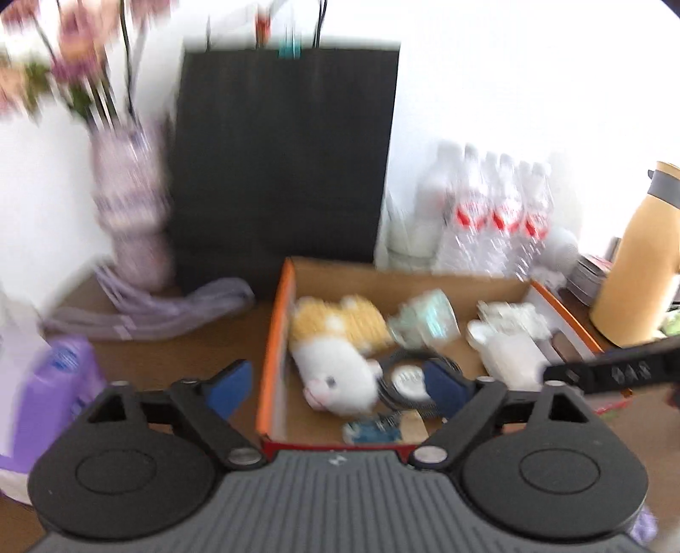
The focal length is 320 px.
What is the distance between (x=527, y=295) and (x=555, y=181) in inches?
9.47

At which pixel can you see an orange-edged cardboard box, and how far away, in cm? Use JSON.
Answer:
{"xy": [279, 323], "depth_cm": 25.7}

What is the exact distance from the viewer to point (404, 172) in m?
0.447

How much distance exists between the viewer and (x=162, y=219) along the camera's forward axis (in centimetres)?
37.1

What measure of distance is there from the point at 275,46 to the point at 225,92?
76mm

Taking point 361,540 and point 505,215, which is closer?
point 361,540

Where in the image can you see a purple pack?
(55, 400)

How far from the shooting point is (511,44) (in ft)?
1.086

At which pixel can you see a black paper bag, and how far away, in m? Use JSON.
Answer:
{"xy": [281, 166], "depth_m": 0.331}

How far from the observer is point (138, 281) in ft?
1.298

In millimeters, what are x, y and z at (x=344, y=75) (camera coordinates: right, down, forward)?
(5, -225, 284)

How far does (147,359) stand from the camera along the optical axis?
0.951 feet

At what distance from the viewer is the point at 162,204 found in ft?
1.192

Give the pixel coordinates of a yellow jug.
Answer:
(638,264)

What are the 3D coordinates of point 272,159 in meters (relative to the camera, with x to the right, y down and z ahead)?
(-0.074, -0.141, 0.328)

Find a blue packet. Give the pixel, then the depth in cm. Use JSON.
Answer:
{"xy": [374, 432], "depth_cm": 22.7}

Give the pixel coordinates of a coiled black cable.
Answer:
(387, 389)

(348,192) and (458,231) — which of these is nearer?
(348,192)

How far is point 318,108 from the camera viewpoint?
30.2 cm

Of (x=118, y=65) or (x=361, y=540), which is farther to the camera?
(x=118, y=65)

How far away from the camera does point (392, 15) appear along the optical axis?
32.1 centimetres

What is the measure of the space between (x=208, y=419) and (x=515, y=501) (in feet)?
0.239

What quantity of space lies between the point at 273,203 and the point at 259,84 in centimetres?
14.0
